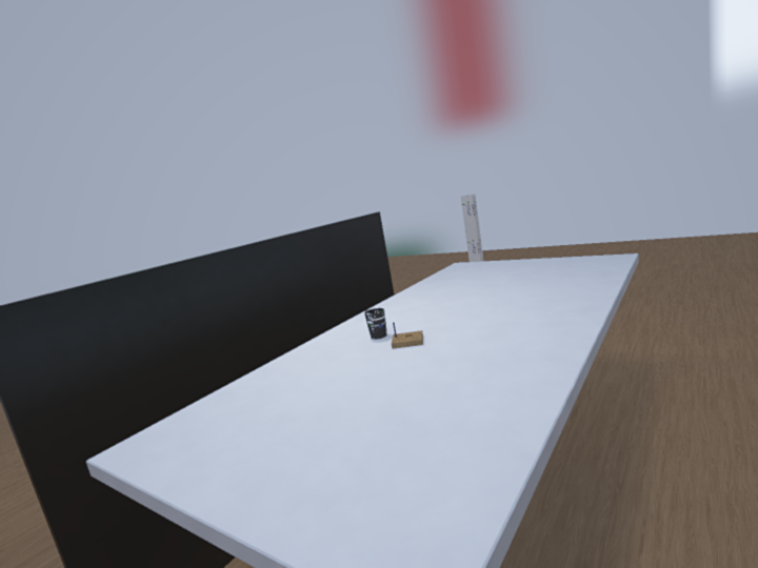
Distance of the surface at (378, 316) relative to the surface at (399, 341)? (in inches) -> About 3.6 in
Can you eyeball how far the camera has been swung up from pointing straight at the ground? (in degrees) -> About 78°
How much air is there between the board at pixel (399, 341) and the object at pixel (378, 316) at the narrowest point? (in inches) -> About 1.2 in
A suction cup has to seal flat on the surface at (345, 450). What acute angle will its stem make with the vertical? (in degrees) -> About 0°
